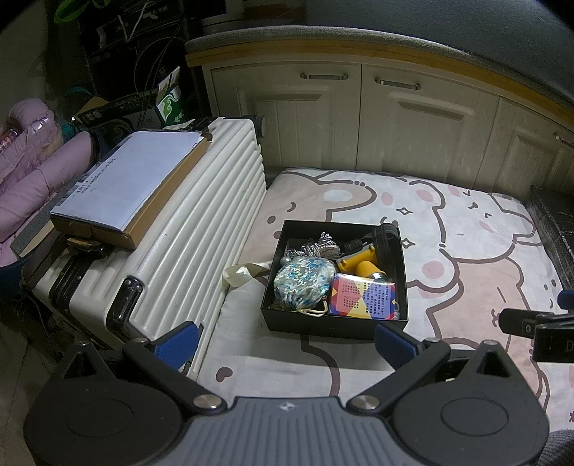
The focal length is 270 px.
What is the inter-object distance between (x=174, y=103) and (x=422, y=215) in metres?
0.625

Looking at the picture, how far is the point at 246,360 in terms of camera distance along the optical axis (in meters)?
0.364

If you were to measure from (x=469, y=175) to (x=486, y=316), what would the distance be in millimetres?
417

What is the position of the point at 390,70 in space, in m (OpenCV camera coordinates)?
(0.216, -0.405, 0.451)

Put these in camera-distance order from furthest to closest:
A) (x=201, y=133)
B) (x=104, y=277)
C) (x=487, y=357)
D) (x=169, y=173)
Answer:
(x=201, y=133) > (x=169, y=173) > (x=104, y=277) > (x=487, y=357)

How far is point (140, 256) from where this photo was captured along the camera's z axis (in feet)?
0.817

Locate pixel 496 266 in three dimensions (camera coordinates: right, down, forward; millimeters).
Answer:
(406, 24, 415)

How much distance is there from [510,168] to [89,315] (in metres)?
0.885

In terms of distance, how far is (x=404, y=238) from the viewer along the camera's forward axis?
48.3 cm

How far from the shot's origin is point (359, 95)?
1.664 feet

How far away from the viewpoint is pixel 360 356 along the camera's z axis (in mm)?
354

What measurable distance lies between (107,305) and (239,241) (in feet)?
0.988

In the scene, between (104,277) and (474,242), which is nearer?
(104,277)

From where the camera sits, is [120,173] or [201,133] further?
[201,133]

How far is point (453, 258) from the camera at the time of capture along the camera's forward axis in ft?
1.450

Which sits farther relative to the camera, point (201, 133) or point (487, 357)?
point (201, 133)

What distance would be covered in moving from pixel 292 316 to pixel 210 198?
0.203 metres

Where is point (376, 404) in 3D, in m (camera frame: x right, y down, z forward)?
(0.021, 0.037, 0.056)

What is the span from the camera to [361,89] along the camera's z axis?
1.624 ft

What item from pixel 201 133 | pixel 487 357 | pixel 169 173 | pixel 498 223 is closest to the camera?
pixel 487 357

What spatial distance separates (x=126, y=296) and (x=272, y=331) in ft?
0.750

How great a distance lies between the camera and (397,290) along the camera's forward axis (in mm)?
366

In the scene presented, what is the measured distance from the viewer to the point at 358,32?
1.243 feet
